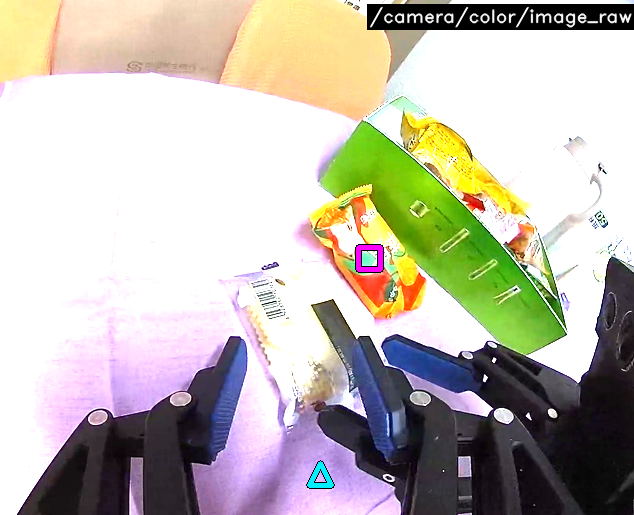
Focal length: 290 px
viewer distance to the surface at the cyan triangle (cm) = 10.9
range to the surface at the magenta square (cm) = 17.6
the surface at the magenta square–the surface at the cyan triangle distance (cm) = 12.5
